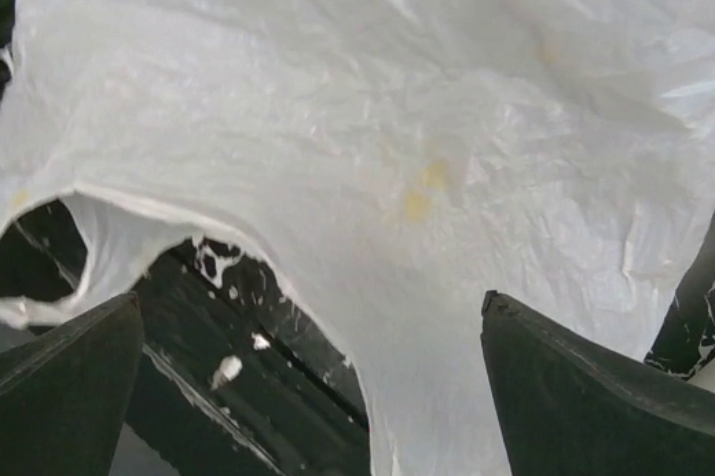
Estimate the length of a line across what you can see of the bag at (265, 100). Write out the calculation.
Actual size: about 37.9 cm
Edges: (18, 7), (692, 261)
Size in pixels = sqrt((692 - 18)^2 + (261 - 7)^2) = 720 px
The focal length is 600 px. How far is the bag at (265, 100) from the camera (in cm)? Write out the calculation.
Distance from the camera = focal length * actual size / size in pixels = 600 * 37.9 / 720 = 31.6 cm
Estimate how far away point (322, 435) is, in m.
0.400
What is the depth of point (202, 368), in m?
0.415
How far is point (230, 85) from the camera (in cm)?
33.3
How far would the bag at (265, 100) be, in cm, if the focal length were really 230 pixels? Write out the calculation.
Distance from the camera = focal length * actual size / size in pixels = 230 * 37.9 / 720 = 12.1 cm
